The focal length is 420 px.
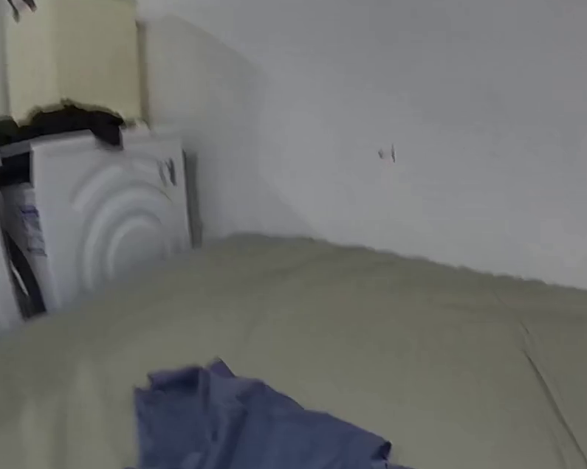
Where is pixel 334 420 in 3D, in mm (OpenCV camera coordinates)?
(44, 177, 376)

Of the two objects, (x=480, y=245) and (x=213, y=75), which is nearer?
(x=480, y=245)

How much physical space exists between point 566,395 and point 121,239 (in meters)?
1.02

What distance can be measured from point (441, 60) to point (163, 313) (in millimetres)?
948

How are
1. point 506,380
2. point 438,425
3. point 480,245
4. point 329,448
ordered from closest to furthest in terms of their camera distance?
point 329,448 < point 438,425 < point 506,380 < point 480,245

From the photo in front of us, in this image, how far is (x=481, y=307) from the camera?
689 mm

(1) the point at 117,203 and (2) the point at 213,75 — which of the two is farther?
(2) the point at 213,75

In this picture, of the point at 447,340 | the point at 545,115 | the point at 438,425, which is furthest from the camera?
the point at 545,115

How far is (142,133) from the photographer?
109.6 cm

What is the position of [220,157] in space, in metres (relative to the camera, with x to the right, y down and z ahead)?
(-0.231, -0.260, 1.375)

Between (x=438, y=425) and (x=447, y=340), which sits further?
(x=447, y=340)

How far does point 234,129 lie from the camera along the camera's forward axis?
1.33m

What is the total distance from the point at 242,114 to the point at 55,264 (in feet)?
2.42

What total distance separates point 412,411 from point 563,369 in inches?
10.98

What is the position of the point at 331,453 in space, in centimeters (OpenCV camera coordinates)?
(3.8, 18.7, 32.9)

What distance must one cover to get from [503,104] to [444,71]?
0.17m

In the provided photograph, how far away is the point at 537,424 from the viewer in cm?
39.3

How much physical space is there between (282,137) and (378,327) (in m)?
0.82

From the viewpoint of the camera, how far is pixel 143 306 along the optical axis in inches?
24.74

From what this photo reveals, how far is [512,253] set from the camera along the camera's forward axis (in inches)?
42.36

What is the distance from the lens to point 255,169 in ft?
4.38

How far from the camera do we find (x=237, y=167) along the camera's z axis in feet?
4.45

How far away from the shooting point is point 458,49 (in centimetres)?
102.7
